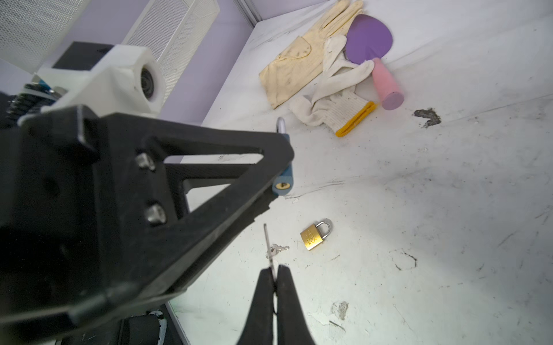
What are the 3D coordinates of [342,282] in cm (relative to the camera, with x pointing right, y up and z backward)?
(8.3, -12.9, -23.0)

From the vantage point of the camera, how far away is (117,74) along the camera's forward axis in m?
0.109

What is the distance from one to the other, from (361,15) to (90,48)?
0.413 meters

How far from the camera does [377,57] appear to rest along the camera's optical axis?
319 millimetres

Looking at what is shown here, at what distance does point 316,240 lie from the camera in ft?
0.841

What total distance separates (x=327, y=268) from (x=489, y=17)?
37.2cm

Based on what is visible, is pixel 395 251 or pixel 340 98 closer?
pixel 395 251

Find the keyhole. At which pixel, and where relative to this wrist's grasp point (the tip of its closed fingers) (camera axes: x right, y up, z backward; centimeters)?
(281,185), offset (0.5, 4.1, -1.3)

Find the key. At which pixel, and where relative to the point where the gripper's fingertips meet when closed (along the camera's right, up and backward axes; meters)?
(275, 249), offset (0.005, -0.067, -0.198)

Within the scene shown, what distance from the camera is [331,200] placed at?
0.275 metres

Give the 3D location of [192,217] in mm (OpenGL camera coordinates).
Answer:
(-29, -17, -69)

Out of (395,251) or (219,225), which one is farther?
(395,251)

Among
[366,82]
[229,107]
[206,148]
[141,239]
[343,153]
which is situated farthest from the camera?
[229,107]

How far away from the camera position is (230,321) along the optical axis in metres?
0.288

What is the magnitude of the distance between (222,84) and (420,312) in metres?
0.665

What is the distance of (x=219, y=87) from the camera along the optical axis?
0.630m

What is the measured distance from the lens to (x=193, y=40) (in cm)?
42.3

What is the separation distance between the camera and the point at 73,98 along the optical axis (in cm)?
9.4

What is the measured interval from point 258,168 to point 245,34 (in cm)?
70.8
